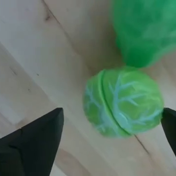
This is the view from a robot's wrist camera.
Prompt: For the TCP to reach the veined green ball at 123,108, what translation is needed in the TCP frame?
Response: 0.1cm right / 1.4cm up / 1.8cm back

